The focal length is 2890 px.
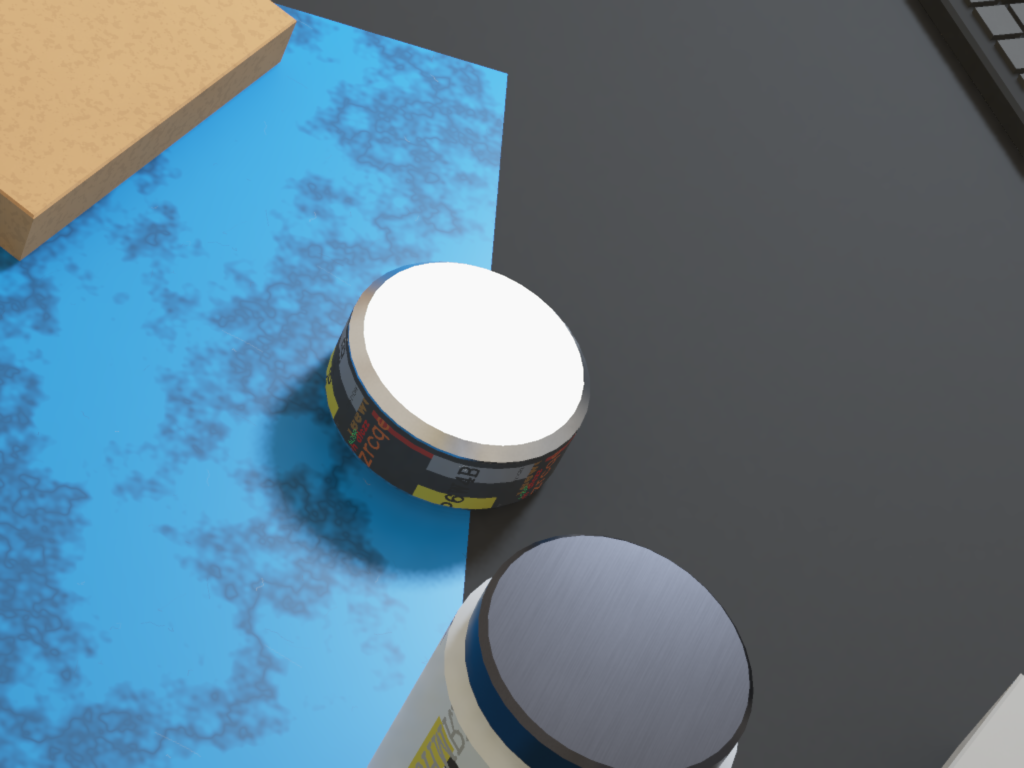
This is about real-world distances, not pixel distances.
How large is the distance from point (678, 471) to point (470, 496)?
91 millimetres

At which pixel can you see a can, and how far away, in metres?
[456, 385], 0.945 metres

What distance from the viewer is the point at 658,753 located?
750 mm

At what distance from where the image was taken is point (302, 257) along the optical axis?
100.6cm

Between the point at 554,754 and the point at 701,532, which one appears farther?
the point at 701,532

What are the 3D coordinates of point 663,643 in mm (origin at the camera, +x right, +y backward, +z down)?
(41, -774, 70)

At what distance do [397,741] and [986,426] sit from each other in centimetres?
35.3

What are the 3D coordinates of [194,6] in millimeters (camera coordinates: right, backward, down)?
(-114, -1032, -135)

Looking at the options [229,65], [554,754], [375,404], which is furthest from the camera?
[229,65]

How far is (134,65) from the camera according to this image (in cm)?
100.3

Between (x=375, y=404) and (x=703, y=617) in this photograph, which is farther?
(x=375, y=404)

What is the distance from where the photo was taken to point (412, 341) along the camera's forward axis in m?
0.951

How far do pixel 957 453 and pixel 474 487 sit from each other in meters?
0.209

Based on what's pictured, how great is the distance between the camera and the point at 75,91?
0.986 m

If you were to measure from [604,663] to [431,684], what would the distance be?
49 millimetres

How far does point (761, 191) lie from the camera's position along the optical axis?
111.1 centimetres

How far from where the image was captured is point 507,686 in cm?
74.7

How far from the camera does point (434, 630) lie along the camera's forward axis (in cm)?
92.4
